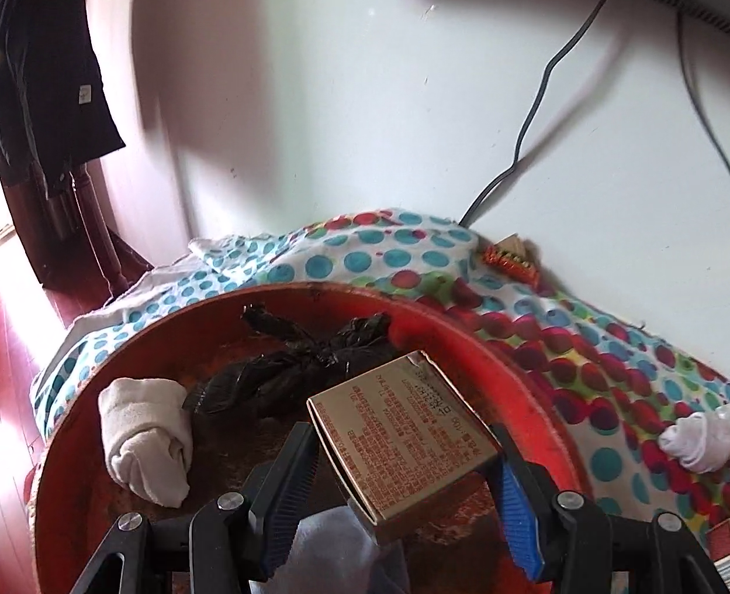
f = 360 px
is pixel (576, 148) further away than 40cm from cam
Nope.
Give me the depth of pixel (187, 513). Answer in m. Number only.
0.165
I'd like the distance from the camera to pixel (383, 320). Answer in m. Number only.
0.241
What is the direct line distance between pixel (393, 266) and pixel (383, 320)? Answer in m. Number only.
0.094
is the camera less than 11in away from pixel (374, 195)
Nope.
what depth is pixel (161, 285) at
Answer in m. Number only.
0.584
